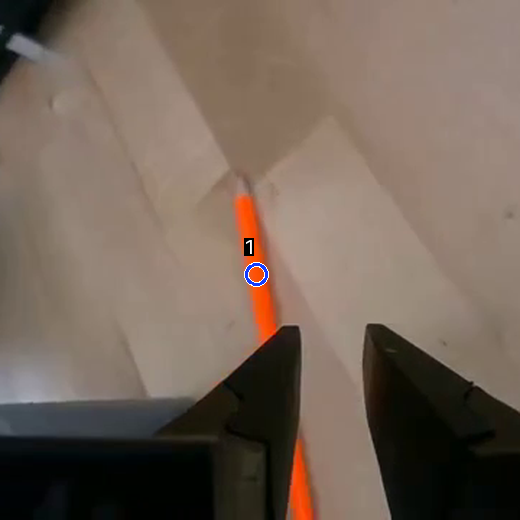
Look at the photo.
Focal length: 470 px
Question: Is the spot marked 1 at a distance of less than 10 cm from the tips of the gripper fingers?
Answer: Yep.

